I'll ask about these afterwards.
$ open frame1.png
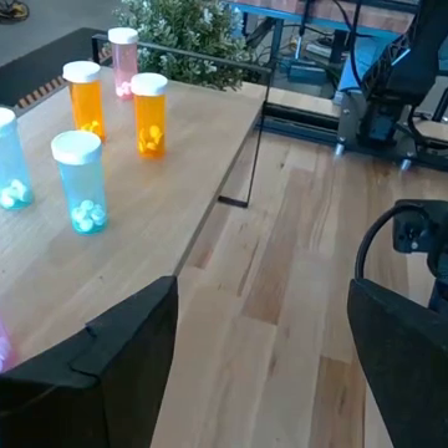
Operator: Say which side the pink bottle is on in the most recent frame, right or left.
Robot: Left
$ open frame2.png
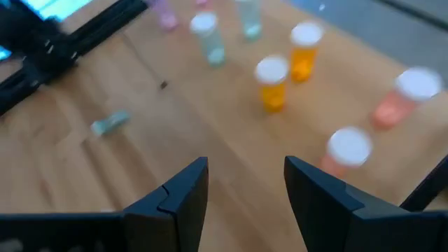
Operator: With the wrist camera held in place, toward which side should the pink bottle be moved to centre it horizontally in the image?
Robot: Left
